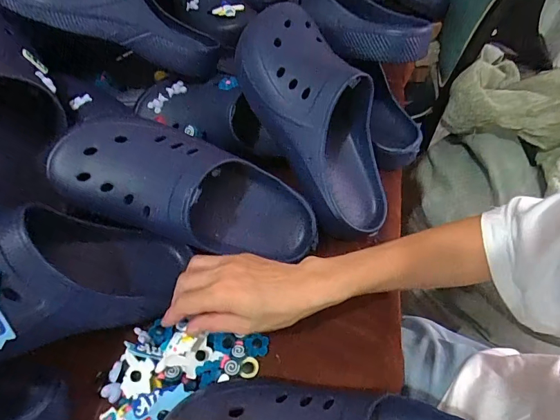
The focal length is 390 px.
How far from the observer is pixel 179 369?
0.382 meters

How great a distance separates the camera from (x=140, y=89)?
1.962 ft

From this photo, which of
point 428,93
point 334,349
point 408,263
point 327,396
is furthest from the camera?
point 428,93

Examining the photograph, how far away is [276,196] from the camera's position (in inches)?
17.73

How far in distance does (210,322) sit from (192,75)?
0.322 meters

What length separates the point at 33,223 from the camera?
1.256ft

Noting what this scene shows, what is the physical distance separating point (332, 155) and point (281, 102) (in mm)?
95

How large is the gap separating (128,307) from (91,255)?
75 millimetres

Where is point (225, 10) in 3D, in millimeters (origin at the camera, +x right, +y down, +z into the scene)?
(-98, -358, 703)

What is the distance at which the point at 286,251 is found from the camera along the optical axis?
465 millimetres

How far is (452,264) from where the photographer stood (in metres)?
0.382

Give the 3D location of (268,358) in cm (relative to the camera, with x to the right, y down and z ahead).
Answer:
(-1.2, 15.4, 40.7)

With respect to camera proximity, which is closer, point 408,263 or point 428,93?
point 408,263

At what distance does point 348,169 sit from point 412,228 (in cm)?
40.3

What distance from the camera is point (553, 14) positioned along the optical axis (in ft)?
5.896

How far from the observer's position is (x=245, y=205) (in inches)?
18.05

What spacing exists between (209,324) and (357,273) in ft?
0.468

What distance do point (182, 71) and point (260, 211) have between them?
0.704 feet

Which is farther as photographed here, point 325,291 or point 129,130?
point 129,130

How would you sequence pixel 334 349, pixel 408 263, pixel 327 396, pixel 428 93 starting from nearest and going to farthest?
pixel 327 396 → pixel 408 263 → pixel 334 349 → pixel 428 93

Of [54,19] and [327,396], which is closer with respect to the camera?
[327,396]

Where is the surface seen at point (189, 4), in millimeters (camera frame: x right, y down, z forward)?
(-171, -389, 742)

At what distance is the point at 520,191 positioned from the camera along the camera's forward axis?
2.339 ft
